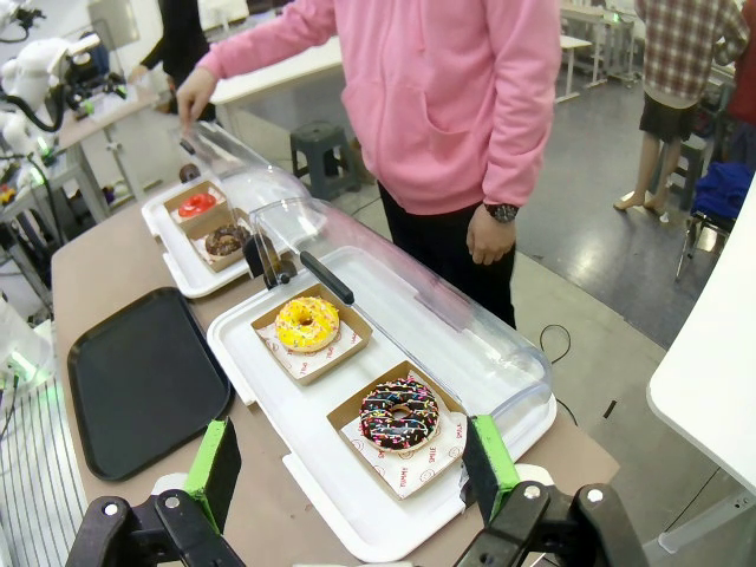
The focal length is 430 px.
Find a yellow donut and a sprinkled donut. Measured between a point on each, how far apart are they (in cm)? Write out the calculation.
Yellow donut: pixel (308, 319), depth ≈ 63.1 cm
Sprinkled donut: pixel (395, 434), depth ≈ 48.2 cm
Offset across the image ≈ 17.3 cm
Depth offset = 63.1 - 48.2 = 14.9 cm
Total distance = √(offset across the image² + depth offset²) = √(17.3² + 14.9²) = 22.8 cm
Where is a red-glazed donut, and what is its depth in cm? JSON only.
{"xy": [195, 206], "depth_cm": 94.5}
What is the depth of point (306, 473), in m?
0.480
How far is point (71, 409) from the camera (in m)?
0.620
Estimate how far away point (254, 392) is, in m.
0.581
